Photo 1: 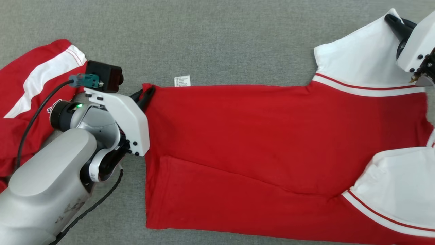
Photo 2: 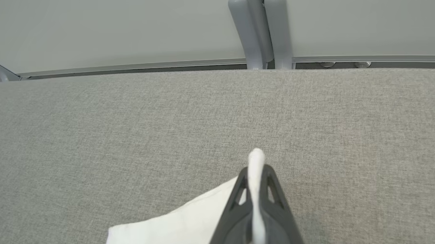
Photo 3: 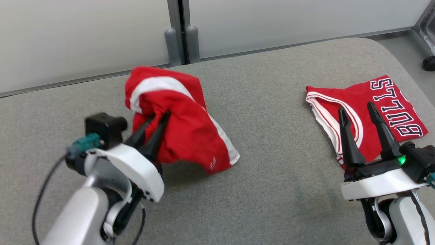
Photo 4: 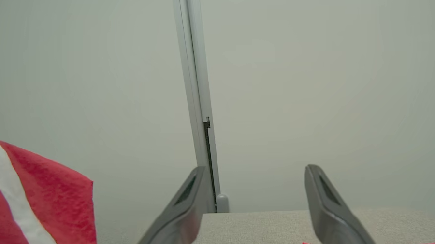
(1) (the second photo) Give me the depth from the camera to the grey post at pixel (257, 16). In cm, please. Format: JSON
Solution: {"answer_cm": 49}
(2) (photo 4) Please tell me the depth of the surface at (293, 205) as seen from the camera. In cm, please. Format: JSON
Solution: {"answer_cm": 72}
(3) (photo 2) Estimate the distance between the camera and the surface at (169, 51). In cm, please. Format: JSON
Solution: {"answer_cm": 65}
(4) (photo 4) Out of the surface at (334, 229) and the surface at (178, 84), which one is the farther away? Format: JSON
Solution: {"answer": "surface at (178, 84)"}
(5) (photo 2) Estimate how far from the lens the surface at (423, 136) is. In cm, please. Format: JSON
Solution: {"answer_cm": 13}
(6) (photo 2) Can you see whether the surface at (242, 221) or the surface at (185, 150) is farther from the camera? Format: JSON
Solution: {"answer": "surface at (185, 150)"}
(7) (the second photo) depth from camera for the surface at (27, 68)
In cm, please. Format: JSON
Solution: {"answer_cm": 95}
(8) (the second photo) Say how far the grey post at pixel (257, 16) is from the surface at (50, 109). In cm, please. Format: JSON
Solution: {"answer_cm": 38}
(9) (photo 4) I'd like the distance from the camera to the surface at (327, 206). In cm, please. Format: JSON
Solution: {"answer_cm": 7}
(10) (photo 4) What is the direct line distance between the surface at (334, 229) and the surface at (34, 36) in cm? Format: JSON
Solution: {"answer_cm": 91}
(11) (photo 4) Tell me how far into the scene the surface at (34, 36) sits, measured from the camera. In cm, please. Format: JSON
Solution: {"answer_cm": 75}
